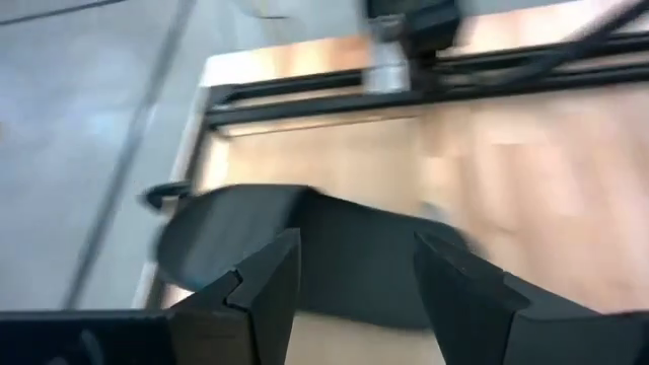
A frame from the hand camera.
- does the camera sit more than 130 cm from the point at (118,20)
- yes
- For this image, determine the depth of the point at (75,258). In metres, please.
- 1.614 m
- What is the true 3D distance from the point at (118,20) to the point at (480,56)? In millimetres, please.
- 3100 mm
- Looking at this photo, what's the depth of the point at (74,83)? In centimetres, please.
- 234.7 cm
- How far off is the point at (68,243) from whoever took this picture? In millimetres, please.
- 1667 mm
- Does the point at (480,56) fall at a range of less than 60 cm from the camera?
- yes
